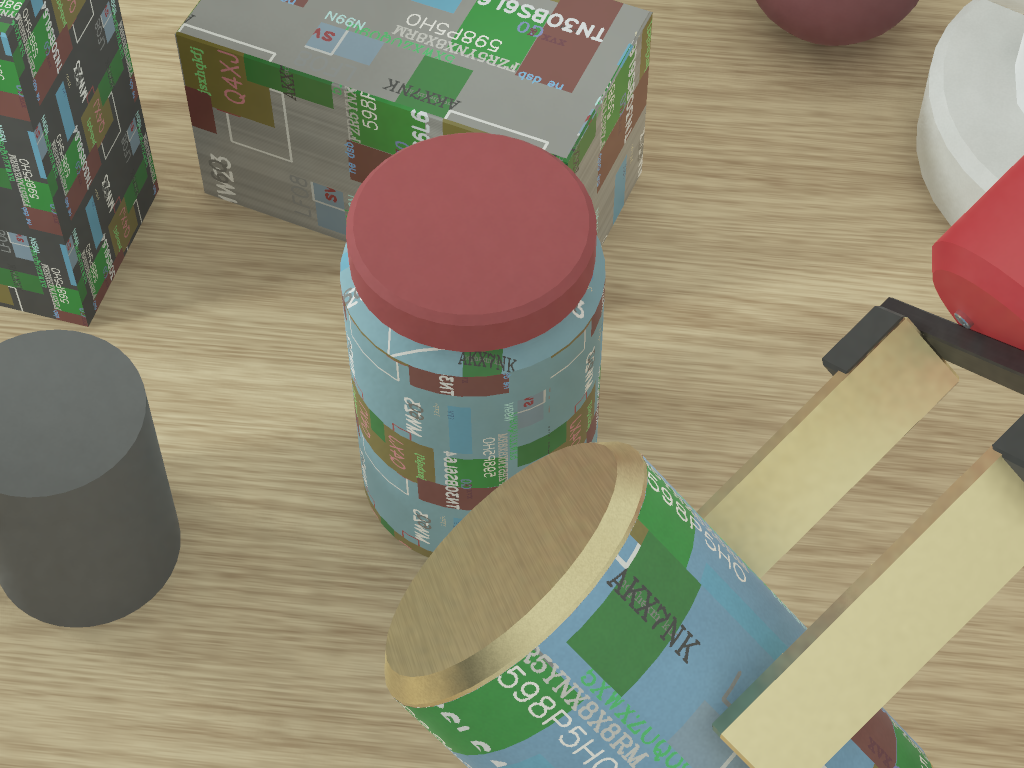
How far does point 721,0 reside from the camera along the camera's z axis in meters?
0.760

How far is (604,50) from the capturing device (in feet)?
2.100

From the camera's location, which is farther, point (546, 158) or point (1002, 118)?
point (1002, 118)

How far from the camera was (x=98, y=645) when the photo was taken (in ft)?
1.995

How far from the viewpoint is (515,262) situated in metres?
0.534

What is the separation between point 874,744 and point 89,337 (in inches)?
9.97

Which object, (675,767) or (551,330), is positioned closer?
(675,767)

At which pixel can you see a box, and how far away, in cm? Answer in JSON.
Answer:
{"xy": [403, 84], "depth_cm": 63.2}

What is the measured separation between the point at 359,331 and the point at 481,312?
0.040 m

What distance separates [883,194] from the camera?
0.706 metres

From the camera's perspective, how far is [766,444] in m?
0.502

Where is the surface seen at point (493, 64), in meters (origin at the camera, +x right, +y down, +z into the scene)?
(-0.006, -0.097, 0.637)

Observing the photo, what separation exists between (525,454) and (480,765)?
0.148m

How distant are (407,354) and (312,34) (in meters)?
0.149

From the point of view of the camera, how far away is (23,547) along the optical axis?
1.891 ft

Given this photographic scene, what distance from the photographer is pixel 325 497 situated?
0.637 metres

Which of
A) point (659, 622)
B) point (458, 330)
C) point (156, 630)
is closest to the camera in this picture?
point (659, 622)

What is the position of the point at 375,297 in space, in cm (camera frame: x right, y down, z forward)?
(-3.5, -2.2, 53.3)
